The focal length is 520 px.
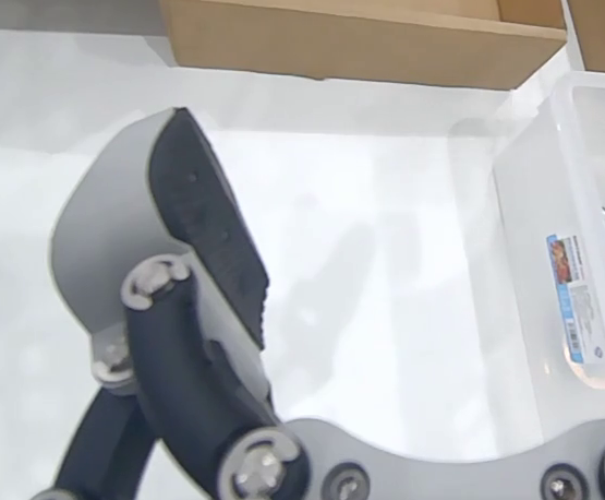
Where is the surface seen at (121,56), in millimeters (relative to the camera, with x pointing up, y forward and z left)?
(103, 291, 98)

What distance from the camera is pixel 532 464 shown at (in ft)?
0.21

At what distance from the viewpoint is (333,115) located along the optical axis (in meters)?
0.30

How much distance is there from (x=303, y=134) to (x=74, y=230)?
213 millimetres

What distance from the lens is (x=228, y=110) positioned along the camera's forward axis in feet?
0.96

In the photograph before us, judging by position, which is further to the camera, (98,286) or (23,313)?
(23,313)

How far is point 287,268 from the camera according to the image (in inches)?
11.10

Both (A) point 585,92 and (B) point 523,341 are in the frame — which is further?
(B) point 523,341

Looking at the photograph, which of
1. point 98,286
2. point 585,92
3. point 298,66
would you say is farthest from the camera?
point 298,66

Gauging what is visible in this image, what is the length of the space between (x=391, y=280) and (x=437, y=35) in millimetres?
132

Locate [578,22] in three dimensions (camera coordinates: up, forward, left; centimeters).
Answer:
(15.9, 32.3, -19.4)

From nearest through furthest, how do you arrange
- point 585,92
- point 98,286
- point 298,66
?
point 98,286, point 585,92, point 298,66

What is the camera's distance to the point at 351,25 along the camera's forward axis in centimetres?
24.5

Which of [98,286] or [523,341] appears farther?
[523,341]

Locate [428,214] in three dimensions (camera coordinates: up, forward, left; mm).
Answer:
(18, 298, -71)

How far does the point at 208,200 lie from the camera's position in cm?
10.7

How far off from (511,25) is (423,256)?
0.14 m

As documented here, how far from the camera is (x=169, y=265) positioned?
0.303 feet

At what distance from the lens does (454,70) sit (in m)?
0.29

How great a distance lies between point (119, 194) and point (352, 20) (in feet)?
0.60

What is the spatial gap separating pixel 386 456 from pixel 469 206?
25.3 centimetres

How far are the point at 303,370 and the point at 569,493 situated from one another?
8.43 inches

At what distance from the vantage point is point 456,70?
0.947ft
